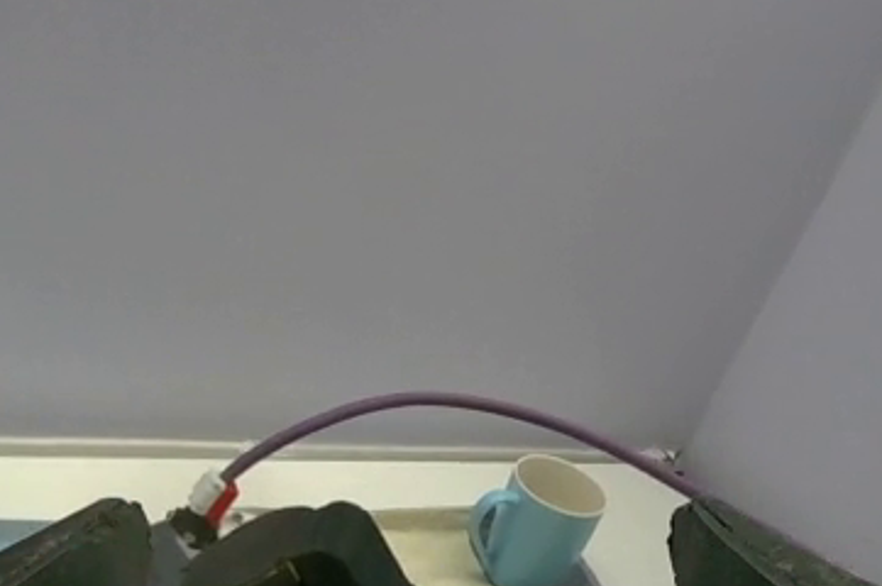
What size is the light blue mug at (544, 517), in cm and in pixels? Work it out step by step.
Real size ≈ 12.0 cm
Endpoints: (486, 576), (588, 474)
Size in pixels = √((588 - 486)² + (576 - 474)²) = 144 px
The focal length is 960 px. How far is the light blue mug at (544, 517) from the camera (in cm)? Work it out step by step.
Depth = focal length · real size / size in pixels = 960 · 12.0 / 144 = 80.0 cm
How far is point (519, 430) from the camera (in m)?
1.025
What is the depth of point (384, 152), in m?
0.771
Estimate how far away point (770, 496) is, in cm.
106.5
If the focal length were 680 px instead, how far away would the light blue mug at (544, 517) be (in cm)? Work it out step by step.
Depth = focal length · real size / size in pixels = 680 · 12.0 / 144 = 56.7 cm
